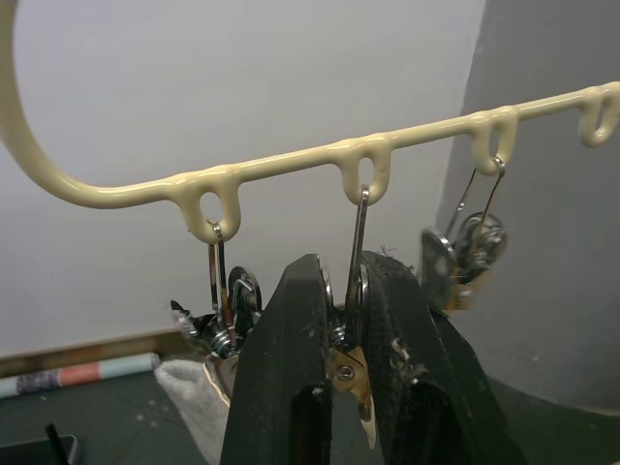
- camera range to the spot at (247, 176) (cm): 10.1
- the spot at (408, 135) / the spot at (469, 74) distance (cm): 83.7
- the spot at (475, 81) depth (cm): 80.3
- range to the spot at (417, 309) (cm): 7.2
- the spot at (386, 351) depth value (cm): 6.7
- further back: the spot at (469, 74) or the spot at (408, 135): spot at (469, 74)
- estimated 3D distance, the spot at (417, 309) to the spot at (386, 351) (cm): 1.1
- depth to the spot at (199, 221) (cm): 10.3
